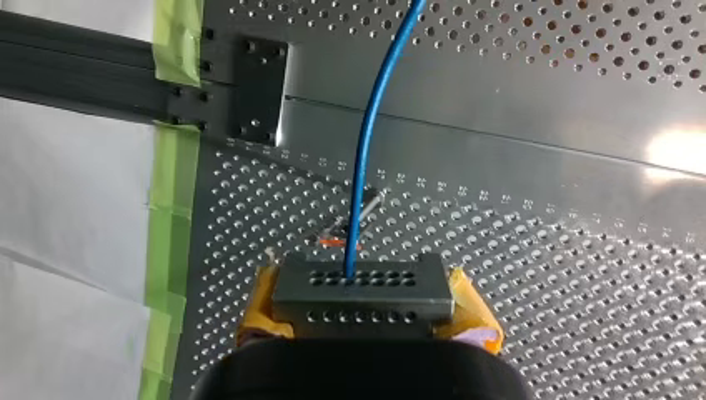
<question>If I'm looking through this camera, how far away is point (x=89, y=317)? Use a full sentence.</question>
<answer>The depth of point (x=89, y=317) is 61.1 cm.</answer>
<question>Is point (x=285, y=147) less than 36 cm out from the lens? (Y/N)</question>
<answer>N</answer>
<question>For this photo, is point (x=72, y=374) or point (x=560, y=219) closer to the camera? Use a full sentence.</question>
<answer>Out of point (x=72, y=374) and point (x=560, y=219), closest to the camera is point (x=560, y=219).</answer>
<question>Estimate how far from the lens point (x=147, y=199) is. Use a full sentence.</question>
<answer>The camera depth at point (x=147, y=199) is 55.1 cm.</answer>
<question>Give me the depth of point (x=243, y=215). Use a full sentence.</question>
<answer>The range from the camera to point (x=243, y=215) is 53.0 cm.</answer>
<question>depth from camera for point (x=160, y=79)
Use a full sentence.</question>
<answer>The camera sees point (x=160, y=79) at a depth of 51.7 cm.</answer>
